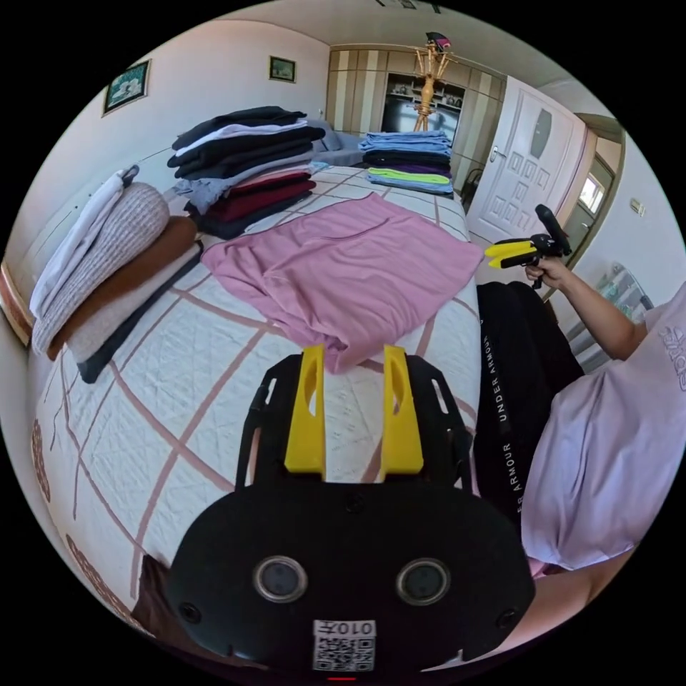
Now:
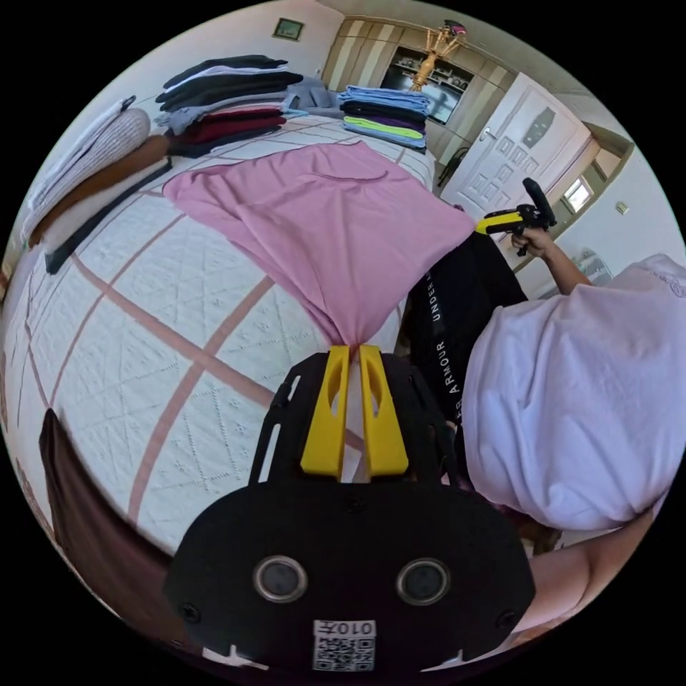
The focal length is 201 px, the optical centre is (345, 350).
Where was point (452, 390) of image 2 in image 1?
[516, 487]
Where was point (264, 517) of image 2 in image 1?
on the gripper
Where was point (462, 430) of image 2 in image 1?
[522, 519]
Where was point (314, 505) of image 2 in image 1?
on the gripper
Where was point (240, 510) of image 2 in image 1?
on the gripper
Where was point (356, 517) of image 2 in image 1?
on the gripper
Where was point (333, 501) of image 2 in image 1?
on the gripper
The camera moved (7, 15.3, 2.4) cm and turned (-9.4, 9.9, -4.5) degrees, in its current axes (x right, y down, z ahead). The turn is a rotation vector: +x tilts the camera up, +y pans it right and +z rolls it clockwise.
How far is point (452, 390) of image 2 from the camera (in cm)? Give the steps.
Same point in image 1: (516, 487)
Lens distortion: too large to triangulate
Depth ≈ 27.6 cm
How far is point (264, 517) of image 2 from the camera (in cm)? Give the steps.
Same point in image 1: it moves with the camera, so can't triangulate
Depth ≈ 4.1 cm
